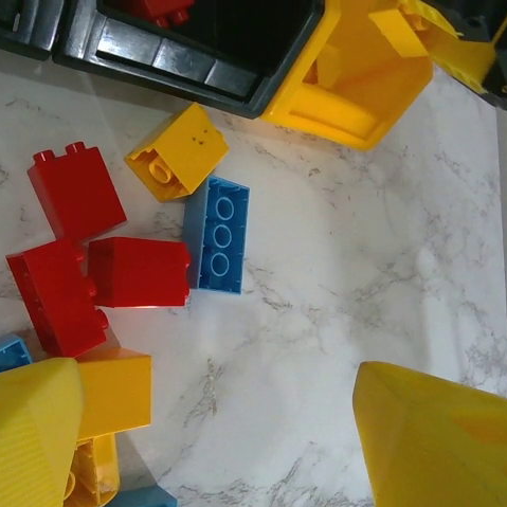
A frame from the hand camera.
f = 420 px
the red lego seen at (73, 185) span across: 0.034 m
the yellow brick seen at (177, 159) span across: 0.031 m
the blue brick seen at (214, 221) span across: 0.036 m
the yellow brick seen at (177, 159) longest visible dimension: 0.048 m
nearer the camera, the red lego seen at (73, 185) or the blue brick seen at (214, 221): the red lego
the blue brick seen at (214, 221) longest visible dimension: 0.063 m
